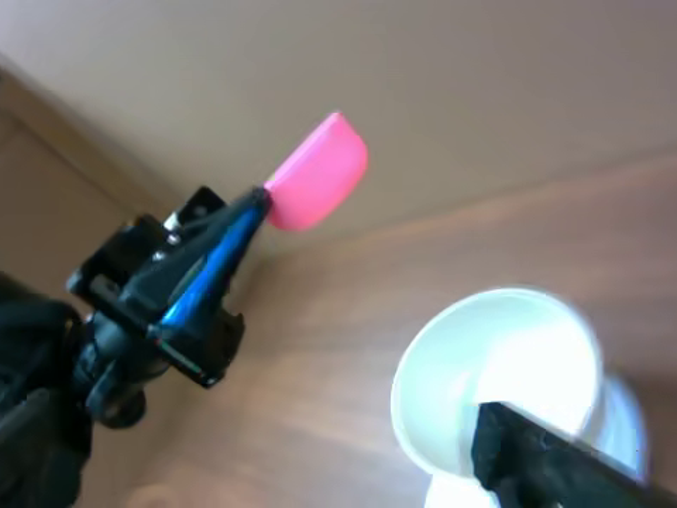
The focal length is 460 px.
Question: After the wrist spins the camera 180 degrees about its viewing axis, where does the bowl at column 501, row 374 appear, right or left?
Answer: left

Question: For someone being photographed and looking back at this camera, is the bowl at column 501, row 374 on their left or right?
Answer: left

